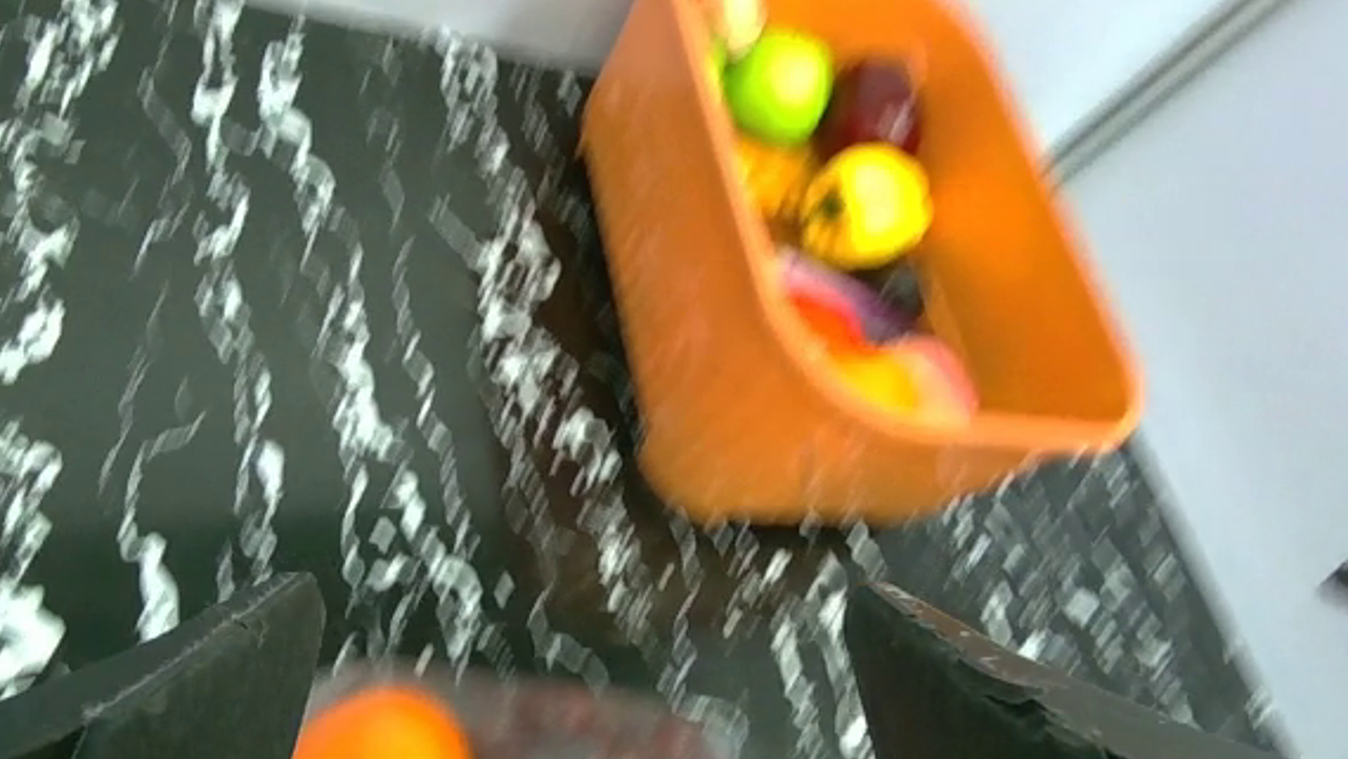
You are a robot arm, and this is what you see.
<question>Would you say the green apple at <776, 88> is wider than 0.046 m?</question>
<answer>Yep</answer>
